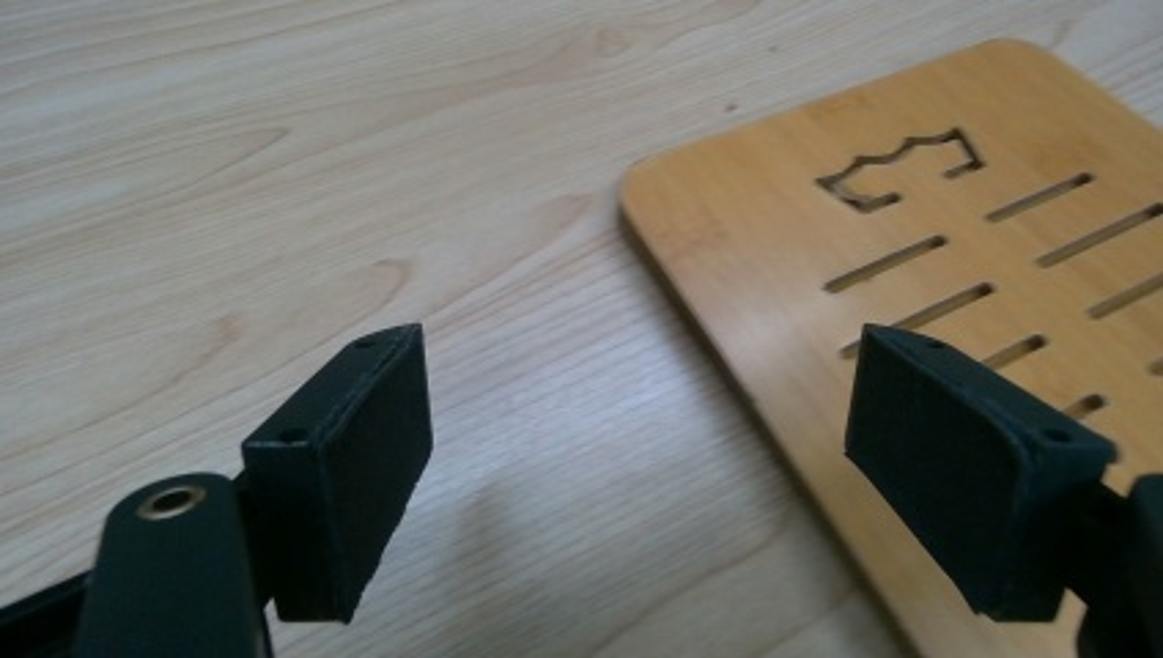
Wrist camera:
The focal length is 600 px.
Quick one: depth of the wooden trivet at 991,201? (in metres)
roughly 0.150 meters
